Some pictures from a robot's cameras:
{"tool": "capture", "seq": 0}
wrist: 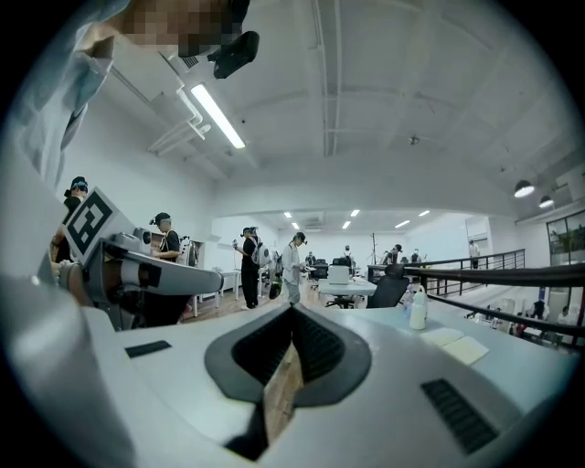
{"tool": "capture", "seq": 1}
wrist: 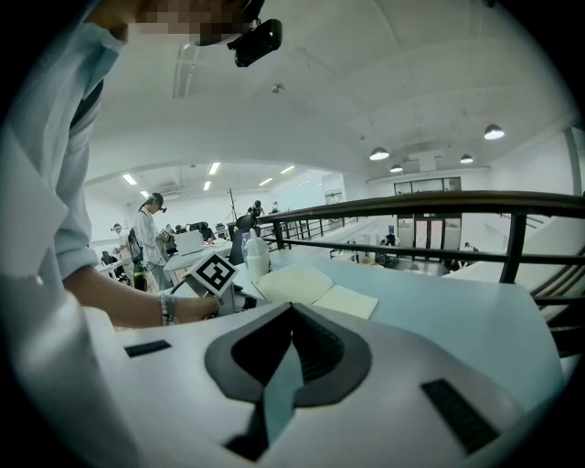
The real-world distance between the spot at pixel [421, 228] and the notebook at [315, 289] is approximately 27.1 ft.
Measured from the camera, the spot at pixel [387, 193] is 20.5 ft away.
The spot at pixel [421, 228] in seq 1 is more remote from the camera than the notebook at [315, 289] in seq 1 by 17.1 ft.
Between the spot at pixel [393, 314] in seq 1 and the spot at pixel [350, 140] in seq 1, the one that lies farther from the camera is the spot at pixel [350, 140] in seq 1.
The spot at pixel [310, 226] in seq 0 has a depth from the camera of 16.4 ft.
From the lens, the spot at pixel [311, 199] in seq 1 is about 18.4 ft away.
